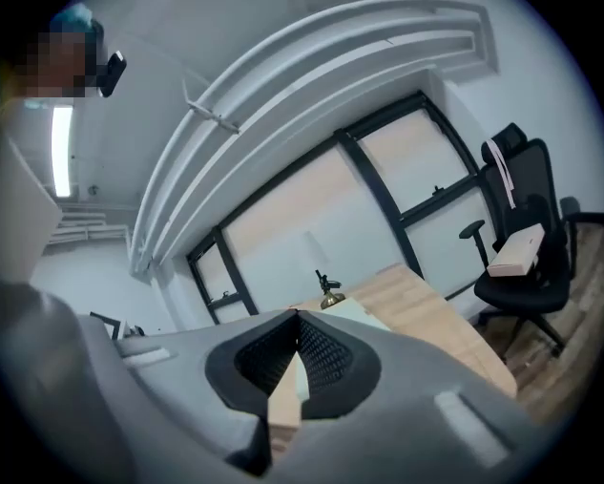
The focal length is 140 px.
distance from camera to point (190, 164): 82.6cm
point (266, 201) to the folder at (359, 314) dist: 124.6cm
d_depth(point (266, 201), point (368, 258)): 28.6cm
more distant: point (252, 308) or point (400, 298): Point (252, 308)
the folder at (359, 314) distance to camera: 38.6cm
straight-line distance point (240, 250) to point (400, 298): 150.7cm
point (240, 250) depth (from camera): 153.4cm
depth of point (343, 192): 108.8cm
